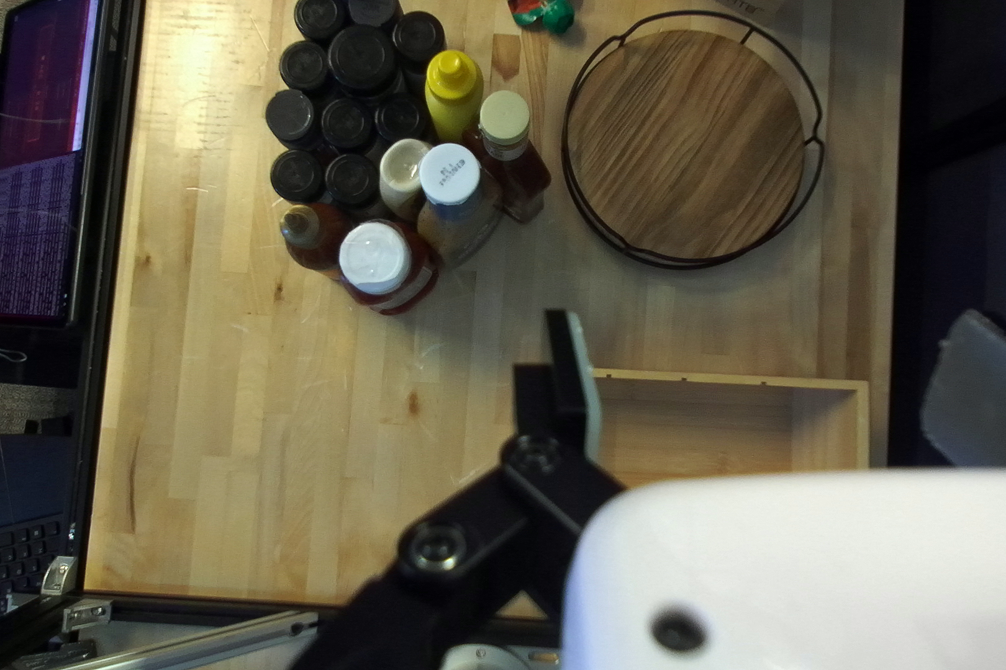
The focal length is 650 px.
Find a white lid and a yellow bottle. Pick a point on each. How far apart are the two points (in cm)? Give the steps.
White lid: pixel (374, 252), depth: about 49.4 cm
Yellow bottle: pixel (453, 71), depth: about 49.8 cm
Offset in the image plane: about 15.2 cm
Depth offset = 49.8 - 49.4 = 0.4 cm
Distance = sqrt(offset in the image plane^2 + depth offset^2) = sqrt(15.2^2 + 0.4^2) = 15.2 cm
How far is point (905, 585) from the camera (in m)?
0.07
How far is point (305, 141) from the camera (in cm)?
54.5
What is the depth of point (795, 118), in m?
0.62
